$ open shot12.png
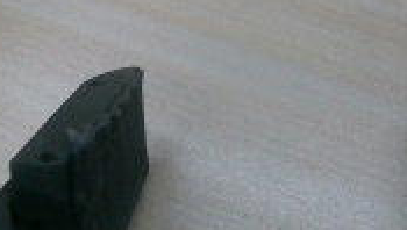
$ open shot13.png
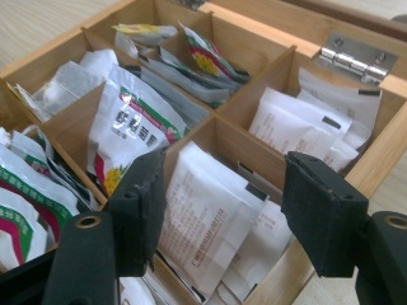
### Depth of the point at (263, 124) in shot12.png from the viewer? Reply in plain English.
About 11.2 centimeters from the camera.

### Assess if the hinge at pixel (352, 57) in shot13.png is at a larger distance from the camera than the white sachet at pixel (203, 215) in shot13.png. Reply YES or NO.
YES

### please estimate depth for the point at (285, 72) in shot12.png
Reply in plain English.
About 11.7 centimeters from the camera.

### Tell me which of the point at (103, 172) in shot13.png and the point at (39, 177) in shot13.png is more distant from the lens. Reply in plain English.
My answer is the point at (103, 172) in shot13.png.

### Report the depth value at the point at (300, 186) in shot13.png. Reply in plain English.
Approximately 8.5 centimeters.

